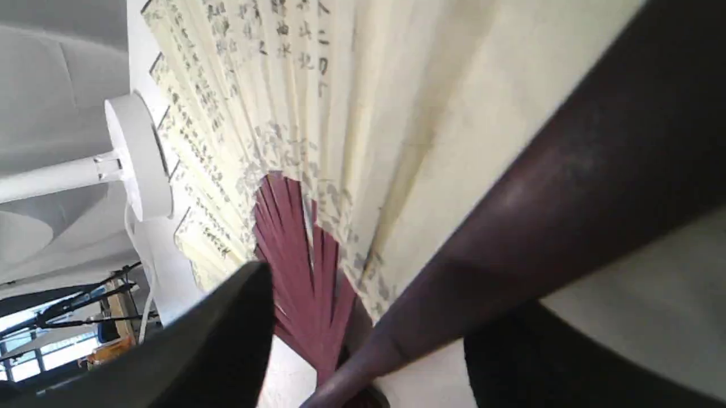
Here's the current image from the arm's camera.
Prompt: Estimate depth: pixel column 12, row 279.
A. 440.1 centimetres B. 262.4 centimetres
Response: B

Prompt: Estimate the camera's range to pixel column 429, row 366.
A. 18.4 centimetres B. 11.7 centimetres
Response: A

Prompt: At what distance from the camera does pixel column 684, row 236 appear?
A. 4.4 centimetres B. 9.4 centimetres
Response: B

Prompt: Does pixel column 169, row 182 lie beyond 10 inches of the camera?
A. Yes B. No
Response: A

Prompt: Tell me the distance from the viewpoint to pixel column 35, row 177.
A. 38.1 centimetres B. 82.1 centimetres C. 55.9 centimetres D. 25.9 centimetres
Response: C

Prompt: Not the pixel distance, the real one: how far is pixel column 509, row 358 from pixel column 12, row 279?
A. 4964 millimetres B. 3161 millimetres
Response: B

